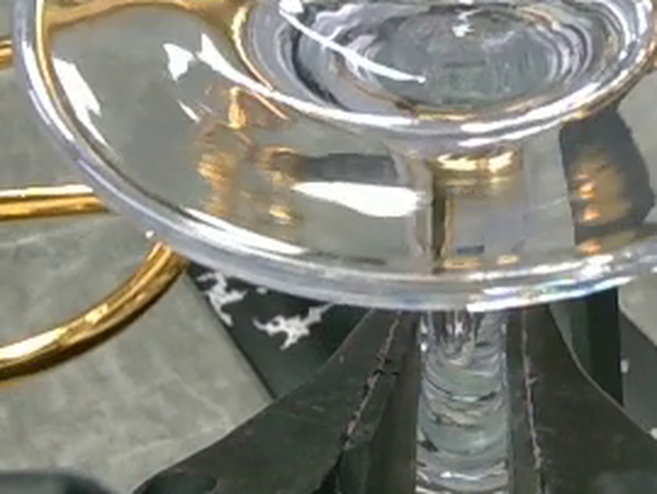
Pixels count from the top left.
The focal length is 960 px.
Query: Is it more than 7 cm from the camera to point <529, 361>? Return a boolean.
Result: True
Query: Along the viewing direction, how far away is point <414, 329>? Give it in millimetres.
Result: Roughly 126 mm.
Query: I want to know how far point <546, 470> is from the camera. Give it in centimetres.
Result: Roughly 7.8 cm.
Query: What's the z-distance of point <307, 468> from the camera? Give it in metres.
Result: Roughly 0.081 m.
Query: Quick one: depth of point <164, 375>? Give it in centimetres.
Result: Roughly 45.2 cm.
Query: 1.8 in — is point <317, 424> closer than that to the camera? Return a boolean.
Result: False
